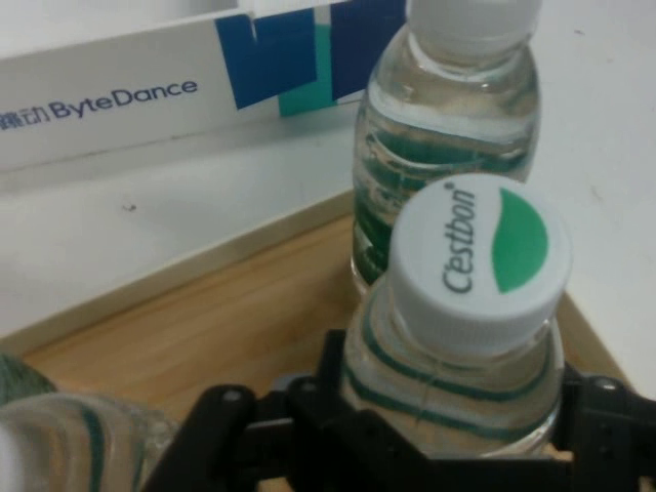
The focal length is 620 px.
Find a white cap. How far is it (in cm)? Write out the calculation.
Pixel: (465, 28)
Endpoints: (410, 28), (534, 28)
Span in pixels = 534 − 410 = 124 px
Actual span ≈ 3.1 cm
Distance from the camera = focal length × actual span ÷ span in pixels = 620 × 3.1 ÷ 124 = 15.5 cm
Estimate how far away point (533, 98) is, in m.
0.179
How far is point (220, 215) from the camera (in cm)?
33.5
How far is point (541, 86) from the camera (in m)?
0.369
